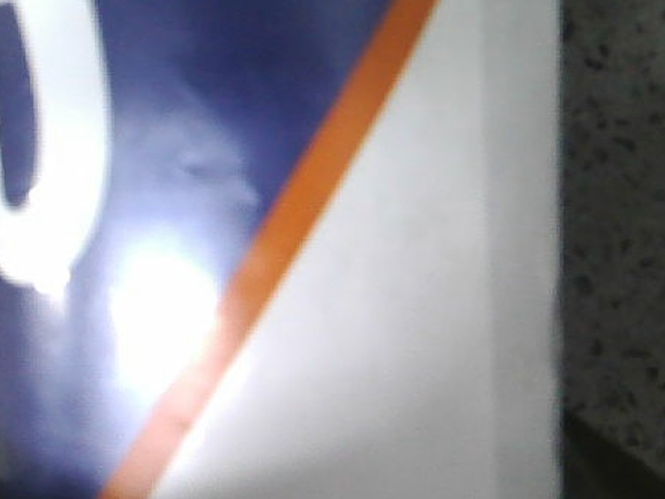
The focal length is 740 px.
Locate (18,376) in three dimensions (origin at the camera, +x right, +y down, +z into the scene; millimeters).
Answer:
(-28, 11, 65)

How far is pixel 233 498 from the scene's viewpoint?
0.06 meters

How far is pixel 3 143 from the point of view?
6.2cm

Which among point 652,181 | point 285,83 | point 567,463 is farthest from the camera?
point 652,181

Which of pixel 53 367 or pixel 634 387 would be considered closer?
pixel 53 367

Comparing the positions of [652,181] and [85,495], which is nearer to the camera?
[85,495]

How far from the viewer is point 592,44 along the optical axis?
127mm

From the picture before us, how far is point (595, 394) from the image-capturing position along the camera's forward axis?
13.7 cm

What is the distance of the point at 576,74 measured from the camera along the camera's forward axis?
0.420 ft

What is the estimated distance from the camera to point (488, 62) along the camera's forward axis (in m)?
0.06

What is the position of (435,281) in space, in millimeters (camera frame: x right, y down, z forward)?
(8, 3, 62)

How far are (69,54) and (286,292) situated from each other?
26 millimetres

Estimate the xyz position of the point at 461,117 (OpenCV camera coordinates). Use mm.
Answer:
(10, -11, 61)

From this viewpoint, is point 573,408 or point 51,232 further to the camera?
point 573,408

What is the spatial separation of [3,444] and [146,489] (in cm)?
1.5

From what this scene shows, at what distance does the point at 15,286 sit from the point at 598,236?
10.1 centimetres

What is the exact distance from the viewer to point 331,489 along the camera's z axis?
6.3 cm

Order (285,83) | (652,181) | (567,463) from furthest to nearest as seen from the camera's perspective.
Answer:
(652,181)
(567,463)
(285,83)

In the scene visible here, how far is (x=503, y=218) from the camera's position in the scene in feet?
0.21

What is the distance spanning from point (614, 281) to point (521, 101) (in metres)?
0.08

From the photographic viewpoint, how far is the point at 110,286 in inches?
2.38

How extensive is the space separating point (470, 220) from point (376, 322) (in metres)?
0.01

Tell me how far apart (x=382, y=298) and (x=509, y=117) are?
0.062 ft
